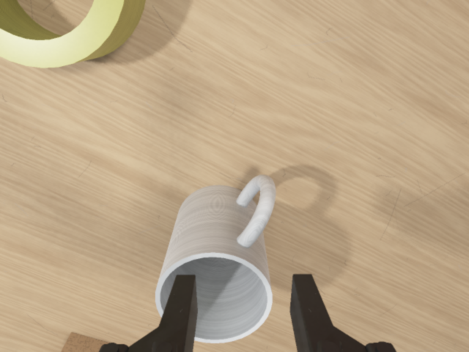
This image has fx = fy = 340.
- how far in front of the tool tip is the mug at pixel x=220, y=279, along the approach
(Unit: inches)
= 4.7
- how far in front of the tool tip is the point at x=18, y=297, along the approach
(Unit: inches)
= 5.9
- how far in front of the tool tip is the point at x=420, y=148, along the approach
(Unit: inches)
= 6.0
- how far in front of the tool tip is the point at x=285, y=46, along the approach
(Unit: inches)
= 6.1
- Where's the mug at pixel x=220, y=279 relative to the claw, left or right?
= left
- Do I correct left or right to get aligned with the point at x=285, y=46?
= right
